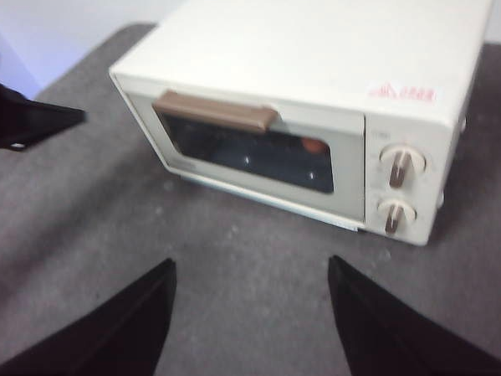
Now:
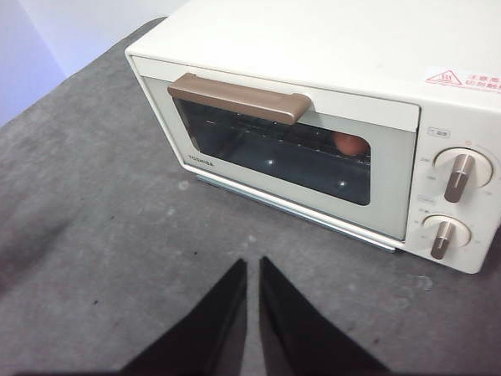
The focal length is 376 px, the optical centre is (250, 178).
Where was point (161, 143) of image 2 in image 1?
[144, 147]
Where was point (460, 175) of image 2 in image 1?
[399, 168]
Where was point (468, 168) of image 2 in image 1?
[406, 162]
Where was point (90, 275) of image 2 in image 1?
[90, 274]
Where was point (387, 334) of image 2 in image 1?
hidden
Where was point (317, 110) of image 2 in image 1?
[283, 119]
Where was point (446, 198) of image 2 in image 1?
[391, 186]
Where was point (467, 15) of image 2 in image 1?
[403, 31]
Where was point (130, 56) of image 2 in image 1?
[115, 76]
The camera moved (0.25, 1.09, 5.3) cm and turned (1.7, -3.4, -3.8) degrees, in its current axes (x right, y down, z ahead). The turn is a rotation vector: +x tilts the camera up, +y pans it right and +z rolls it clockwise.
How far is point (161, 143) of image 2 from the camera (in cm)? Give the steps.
Match in image 1: (144, 147)
Lens distortion: small
Corrected for the turn = (144, 147) rotated by (-1.7, 3.4, 3.8) degrees = (170, 152)
Shift in x = 170 - 161 = 9 px, too small to triangulate
Depth by eye ~ 60.8 cm
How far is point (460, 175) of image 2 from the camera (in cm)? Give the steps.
Match in image 1: (399, 168)
Lens distortion: small
Corrected for the turn = (399, 168) rotated by (-1.7, 3.4, 3.8) degrees = (425, 190)
Shift in x = 425 - 460 = -35 px
Pixels from centre = 425 - 250 = 175 px
Depth = (focal length * move right - pixels from centre * move ahead) / shift = (376 * 0.25 - 175 * 5.3) / (-35) = (94 - 927.5) / (-35) = -833.5 / (-35) = 23.8 cm
